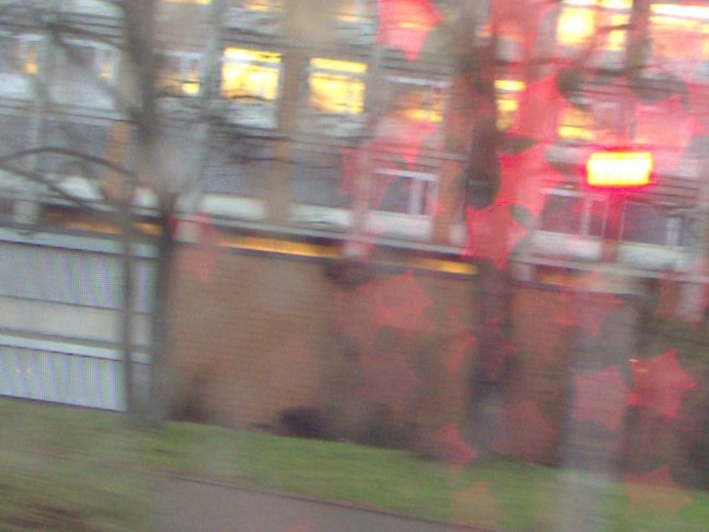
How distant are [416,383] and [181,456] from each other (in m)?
12.5

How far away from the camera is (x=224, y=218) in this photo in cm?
4182

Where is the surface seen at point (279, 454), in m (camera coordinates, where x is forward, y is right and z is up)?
(17.87, -1.34, -3.23)

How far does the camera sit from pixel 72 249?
29548 mm

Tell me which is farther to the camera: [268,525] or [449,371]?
[449,371]

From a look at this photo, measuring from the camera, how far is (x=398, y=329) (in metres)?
27.8

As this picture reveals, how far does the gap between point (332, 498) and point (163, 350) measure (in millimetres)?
6286

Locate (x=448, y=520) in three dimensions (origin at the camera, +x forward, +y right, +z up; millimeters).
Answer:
(12349, 1185, -3041)

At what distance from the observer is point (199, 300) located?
28781 millimetres

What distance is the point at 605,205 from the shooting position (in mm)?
5981

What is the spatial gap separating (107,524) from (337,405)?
19.4m

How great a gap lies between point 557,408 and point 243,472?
572 inches

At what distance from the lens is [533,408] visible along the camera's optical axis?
27.1 meters

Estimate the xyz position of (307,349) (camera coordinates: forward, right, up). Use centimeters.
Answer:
(2817, -128, -223)

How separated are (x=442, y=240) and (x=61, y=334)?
56.0 feet

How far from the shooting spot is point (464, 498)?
546 inches

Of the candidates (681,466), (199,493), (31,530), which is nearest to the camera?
(31,530)

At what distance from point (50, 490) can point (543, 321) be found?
2134cm

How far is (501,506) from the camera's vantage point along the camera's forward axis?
13.3 meters

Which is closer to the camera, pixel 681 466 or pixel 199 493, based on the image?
pixel 199 493

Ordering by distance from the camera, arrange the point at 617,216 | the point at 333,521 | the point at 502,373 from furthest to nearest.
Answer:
the point at 502,373 → the point at 333,521 → the point at 617,216

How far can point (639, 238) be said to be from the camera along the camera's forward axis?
585cm
